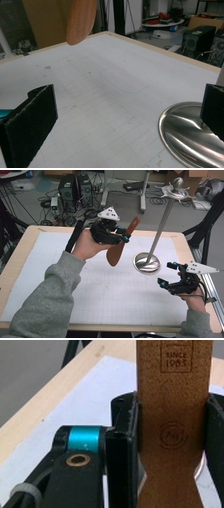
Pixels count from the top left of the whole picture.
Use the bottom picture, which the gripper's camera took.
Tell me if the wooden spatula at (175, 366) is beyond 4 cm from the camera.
Yes
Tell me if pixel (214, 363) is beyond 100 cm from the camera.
No
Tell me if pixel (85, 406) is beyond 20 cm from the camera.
Yes
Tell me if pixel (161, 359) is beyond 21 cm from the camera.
No
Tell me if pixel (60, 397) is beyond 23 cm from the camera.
Yes
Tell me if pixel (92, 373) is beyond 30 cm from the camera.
Yes
